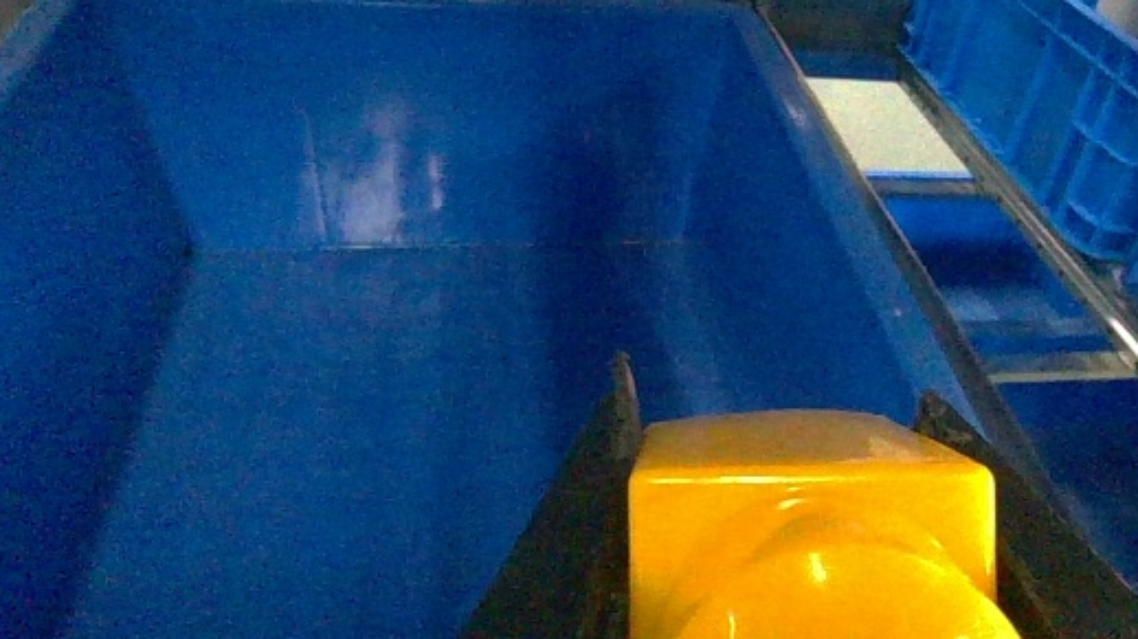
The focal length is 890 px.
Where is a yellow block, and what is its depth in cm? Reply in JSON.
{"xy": [816, 585], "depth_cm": 6.4}
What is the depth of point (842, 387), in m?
0.35
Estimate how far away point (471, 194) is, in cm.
54.9
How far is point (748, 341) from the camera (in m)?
0.47
